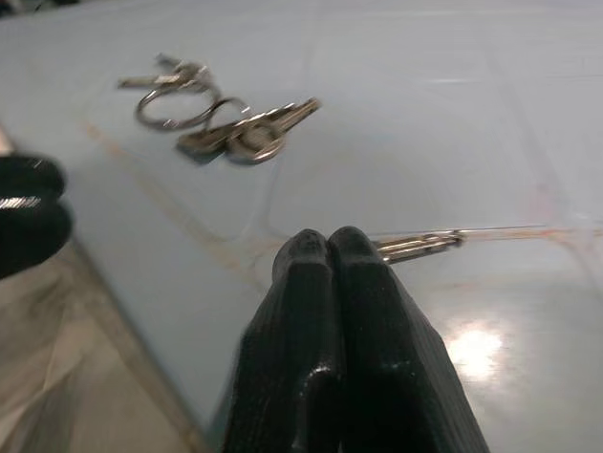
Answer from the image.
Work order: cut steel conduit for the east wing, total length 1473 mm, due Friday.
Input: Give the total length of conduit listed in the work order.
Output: The total length listed is 1473 mm.
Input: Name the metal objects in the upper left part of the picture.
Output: Keys on metal rings
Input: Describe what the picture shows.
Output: Dark gripper fingers reach over a pale, stained surface with metal keys and rings lying on it.
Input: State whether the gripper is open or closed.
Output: The gripper looks open, with its dark fingers apart.
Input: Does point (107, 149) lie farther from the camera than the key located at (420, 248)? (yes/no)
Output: yes
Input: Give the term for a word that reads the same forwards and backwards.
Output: A palindrome
